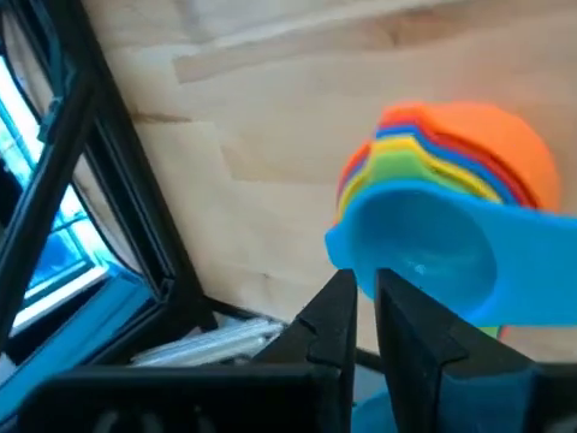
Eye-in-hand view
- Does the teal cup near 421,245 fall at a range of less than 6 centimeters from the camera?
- no
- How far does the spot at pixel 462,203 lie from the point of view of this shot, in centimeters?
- Approximately 11.6 centimeters.
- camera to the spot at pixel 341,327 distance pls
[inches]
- 2.7 inches or so.
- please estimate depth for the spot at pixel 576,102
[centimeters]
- Depth: 13.9 centimeters.
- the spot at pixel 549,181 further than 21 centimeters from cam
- no
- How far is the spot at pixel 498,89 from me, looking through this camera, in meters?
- The camera is 0.155 meters from the spot at pixel 498,89.
